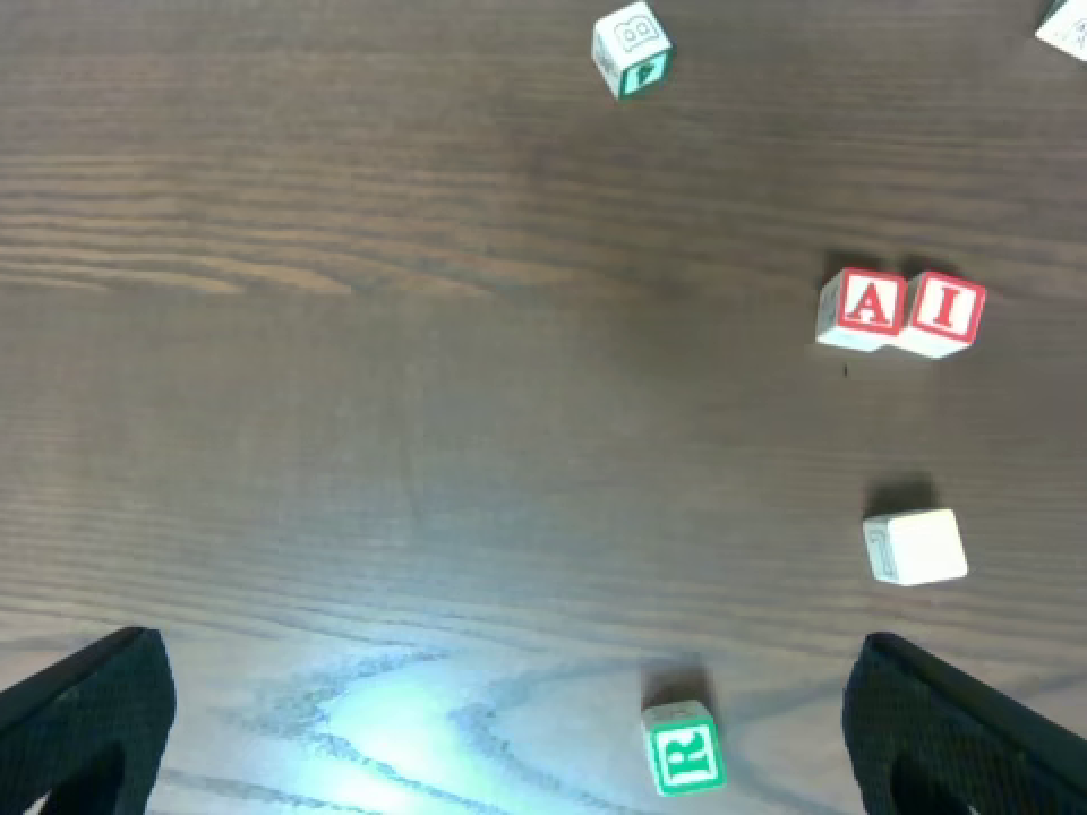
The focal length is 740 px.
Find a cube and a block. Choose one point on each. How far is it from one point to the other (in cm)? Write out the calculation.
Cube: at (685, 750), depth ≈ 31.7 cm
Block: at (916, 546), depth ≈ 32.7 cm
Offset in the image plane ≈ 13.7 cm
Depth offset = 32.7 − 31.7 = 1.0 cm
Distance = √(offset in the image plane² + depth offset²) = √(13.7² + 1.0²) = 13.7 cm
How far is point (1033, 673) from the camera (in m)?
0.345
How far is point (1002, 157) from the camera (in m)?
0.382
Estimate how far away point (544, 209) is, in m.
0.393
